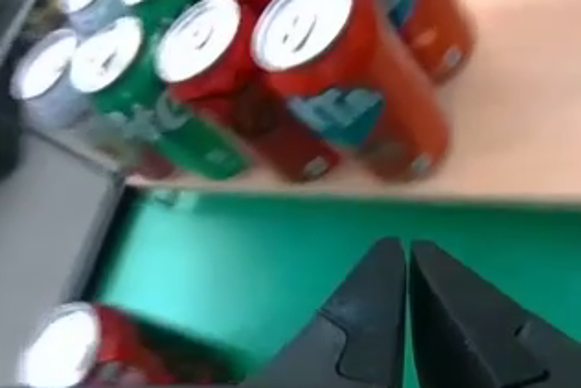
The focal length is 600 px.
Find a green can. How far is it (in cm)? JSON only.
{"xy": [114, 78], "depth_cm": 34.3}
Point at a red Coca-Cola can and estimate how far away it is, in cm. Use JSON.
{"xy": [85, 350], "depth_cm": 30.9}
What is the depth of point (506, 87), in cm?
35.5
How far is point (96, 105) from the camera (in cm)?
36.1
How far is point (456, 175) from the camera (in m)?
0.341
